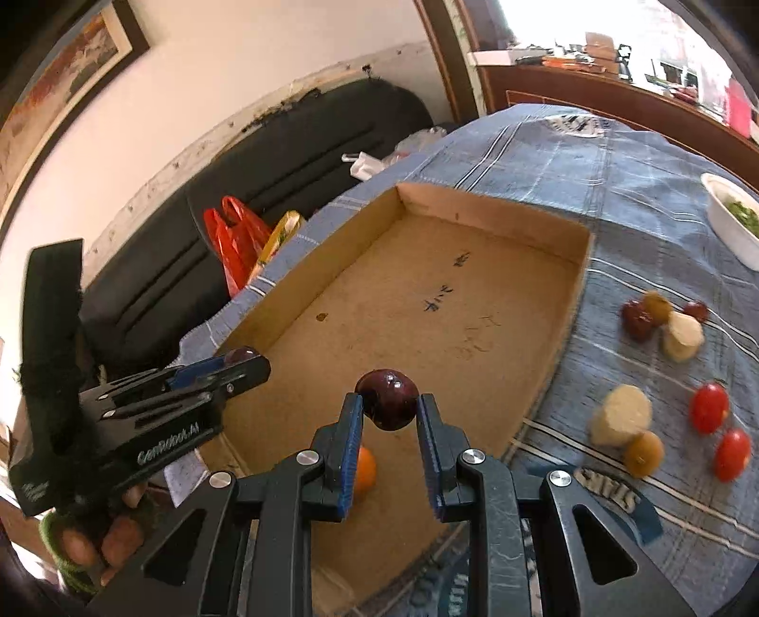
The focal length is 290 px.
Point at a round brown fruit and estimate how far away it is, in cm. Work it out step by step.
Location: (388, 393)
Opposite edges: (365, 374), (410, 420)
Span in pixels = √((410 − 365)² + (420 − 374)²) = 64 px
Real span ≈ 2.8 cm
Distance from the camera = focal length × real span / span in pixels = 290 × 2.8 / 64 = 12.7 cm
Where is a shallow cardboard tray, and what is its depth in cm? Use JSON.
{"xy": [457, 290], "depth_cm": 22.3}
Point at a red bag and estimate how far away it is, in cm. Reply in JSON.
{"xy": [238, 243], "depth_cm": 87.0}
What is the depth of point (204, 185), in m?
0.84
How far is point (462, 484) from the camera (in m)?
0.07
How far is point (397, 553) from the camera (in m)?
0.13
